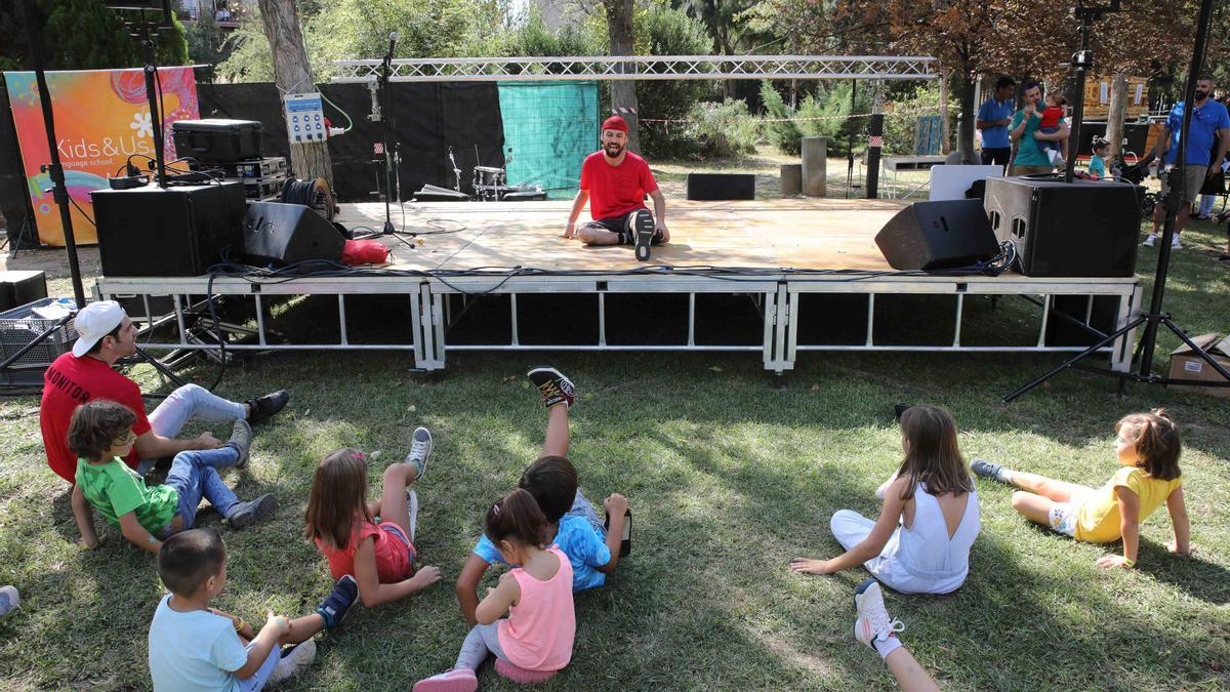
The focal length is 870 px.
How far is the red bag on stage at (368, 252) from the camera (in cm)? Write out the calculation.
Opposite edges: (342, 252), (390, 252)
Actual size ≈ 32.4 cm
Size in the image = 390 - 342 = 48 px
Depth = focal length · actual size / size in the image = 870 · 32.4 / 48 = 587.2 cm
